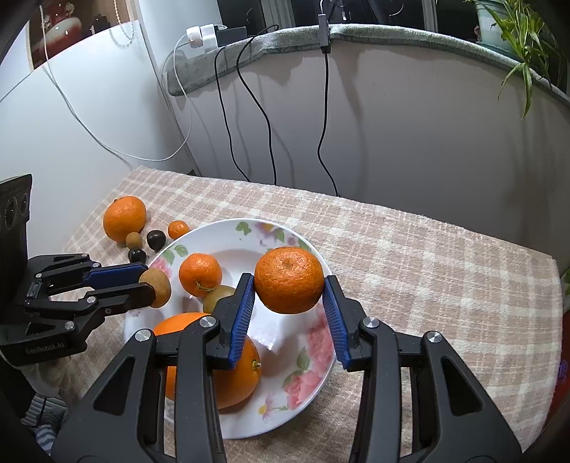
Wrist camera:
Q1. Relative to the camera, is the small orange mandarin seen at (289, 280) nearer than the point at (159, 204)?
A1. Yes.

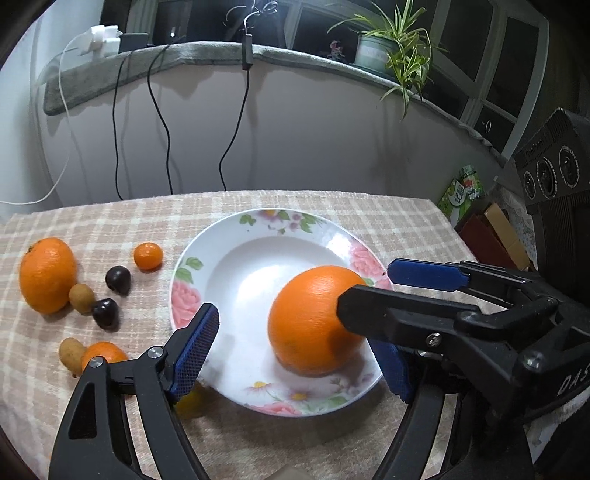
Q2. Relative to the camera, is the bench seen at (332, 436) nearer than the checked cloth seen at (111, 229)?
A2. Yes.

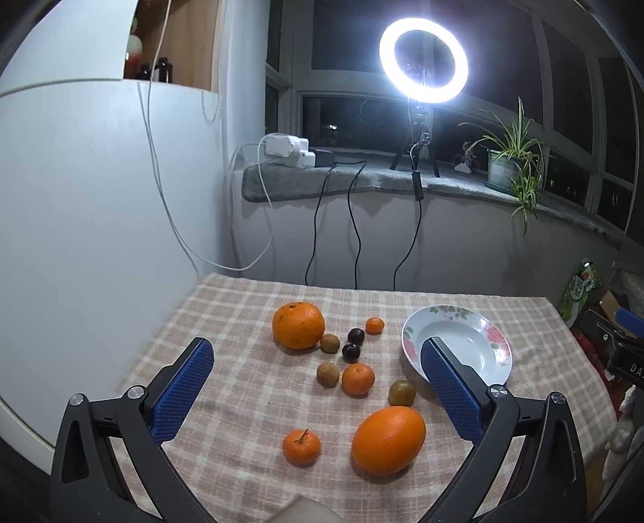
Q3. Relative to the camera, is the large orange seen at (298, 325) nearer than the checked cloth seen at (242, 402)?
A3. No.

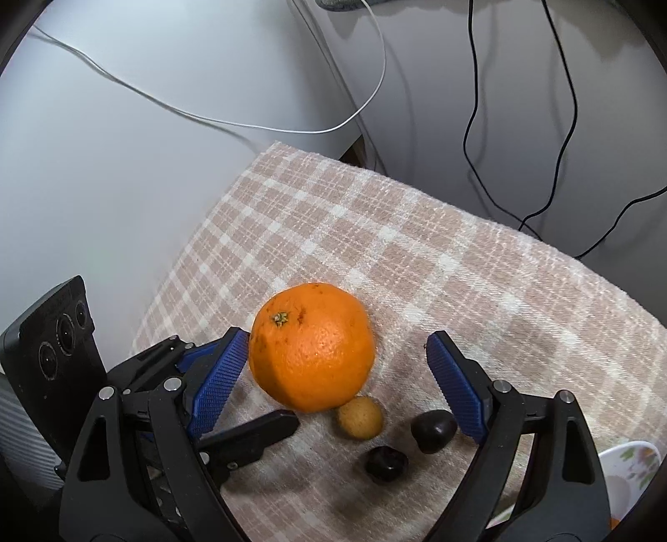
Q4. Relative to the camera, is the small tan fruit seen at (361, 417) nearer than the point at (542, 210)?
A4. Yes.

